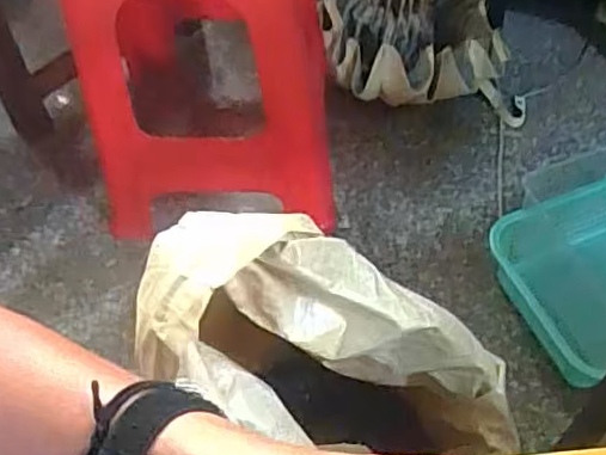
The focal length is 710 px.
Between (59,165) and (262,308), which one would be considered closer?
(262,308)

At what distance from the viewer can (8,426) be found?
301 mm

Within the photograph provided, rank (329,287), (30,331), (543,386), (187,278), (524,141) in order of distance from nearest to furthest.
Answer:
(30,331), (187,278), (329,287), (543,386), (524,141)

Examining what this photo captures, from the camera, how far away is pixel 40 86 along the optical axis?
1300mm

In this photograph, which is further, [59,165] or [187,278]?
[59,165]

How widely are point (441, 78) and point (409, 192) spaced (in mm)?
193

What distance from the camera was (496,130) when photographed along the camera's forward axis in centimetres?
128.3

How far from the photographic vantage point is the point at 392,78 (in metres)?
1.210

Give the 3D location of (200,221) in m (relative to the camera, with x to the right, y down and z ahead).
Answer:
(-0.071, -0.001, 0.524)

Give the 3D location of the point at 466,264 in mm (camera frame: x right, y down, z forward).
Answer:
(268, 62, 1128)

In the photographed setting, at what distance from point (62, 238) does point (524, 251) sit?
740 millimetres

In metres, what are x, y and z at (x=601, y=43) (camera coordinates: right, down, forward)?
(0.596, -0.361, 1.404)

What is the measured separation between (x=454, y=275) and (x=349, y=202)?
214 mm

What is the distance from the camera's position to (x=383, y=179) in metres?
1.225

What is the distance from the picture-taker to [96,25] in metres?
0.985

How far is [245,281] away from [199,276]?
0.077 m

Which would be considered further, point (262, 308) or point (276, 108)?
point (276, 108)

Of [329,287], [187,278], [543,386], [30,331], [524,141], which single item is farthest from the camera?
[524,141]

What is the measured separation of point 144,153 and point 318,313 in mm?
582

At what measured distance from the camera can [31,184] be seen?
124.9 cm

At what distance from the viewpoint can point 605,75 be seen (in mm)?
1352

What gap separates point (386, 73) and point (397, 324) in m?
0.719

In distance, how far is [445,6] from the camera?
1.321 metres
